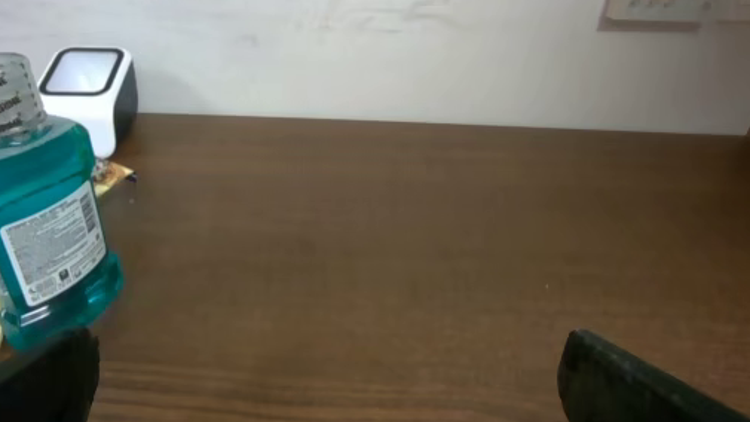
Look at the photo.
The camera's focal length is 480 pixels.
With respect to the fingers, the mouthwash bottle at <25, 213> is located on the left.
The mouthwash bottle at <25, 213> lies ahead of the gripper tips, along the gripper axis, by 15.0 centimetres.
